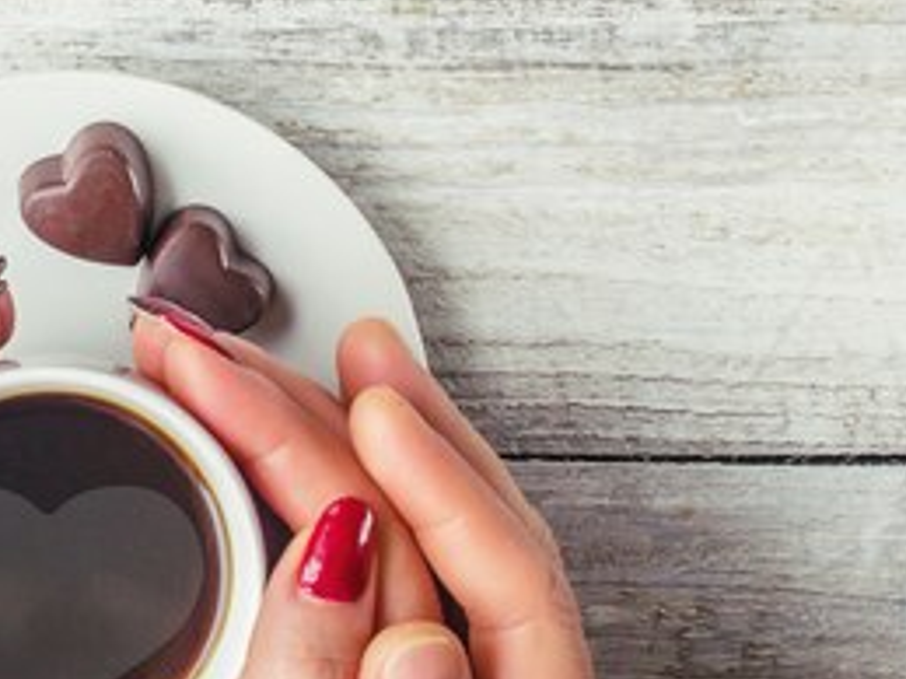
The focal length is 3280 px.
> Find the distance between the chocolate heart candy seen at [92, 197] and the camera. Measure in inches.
Approx. 24.2 inches.
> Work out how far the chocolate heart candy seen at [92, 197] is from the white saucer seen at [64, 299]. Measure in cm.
Approx. 3.2 centimetres.
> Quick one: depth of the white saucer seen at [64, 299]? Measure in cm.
Approx. 63.9 centimetres.
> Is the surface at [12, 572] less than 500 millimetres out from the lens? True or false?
False.
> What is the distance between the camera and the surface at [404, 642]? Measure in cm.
Approx. 56.5 centimetres.
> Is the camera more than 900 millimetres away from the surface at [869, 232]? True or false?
False.
